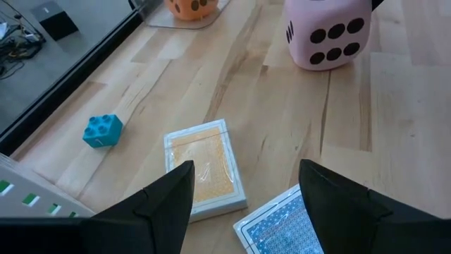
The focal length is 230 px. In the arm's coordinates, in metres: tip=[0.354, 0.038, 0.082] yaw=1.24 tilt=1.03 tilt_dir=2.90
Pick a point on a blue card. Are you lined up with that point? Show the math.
Blue card: at (282, 226)
Going straight down, the gripper lands at: (258, 220)
Error right in the image ≈ 0.017 m
Error up in the image ≈ -0.006 m
Image right, in the arm's axes = (cos(yaw), sin(yaw)) = (cos(1.24), sin(1.24)) = (0.325, 0.946)
Image up, in the arm's axes = (-sin(yaw), cos(yaw)) = (-0.946, 0.325)
Move = error right × image right + error up × image up = 0.017 × (0.325, 0.946) + (-0.006) × (-0.946, 0.325) = (0.011, 0.014) m
Target = tip + move = (0.354, 0.038) + (0.011, 0.014) = (0.365, 0.052) m
Length of the move = √(0.011² + 0.014²) = 0.018 m
Lined up (within 0.02 m)? 0.018 < 0.02, so yes
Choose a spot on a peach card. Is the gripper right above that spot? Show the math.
Peach card: at (205, 169)
Going straight down, the gripper lands at: (258, 220)
Error right in the image ≈ -0.044 m
Error up in the image ≈ 0.045 m
Image right, in the arm's axes = (cos(yaw), sin(yaw)) = (cos(1.24), sin(1.24)) = (0.325, 0.946)
Image up, in the arm's axes = (-sin(yaw), cos(yaw)) = (-0.946, 0.325)
Move = error right × image right + error up × image up = -0.044 × (0.325, 0.946) + 0.045 × (-0.946, 0.325) = (-0.057, -0.027) m
Target = tip + move = (0.354, 0.038) + (-0.057, -0.027) = (0.297, 0.011) m
Length of the move = √((-0.057)² + (-0.027)²) = 0.063 m
Lined up (within 0.02 m)? 0.063 ≥ 0.02, so no
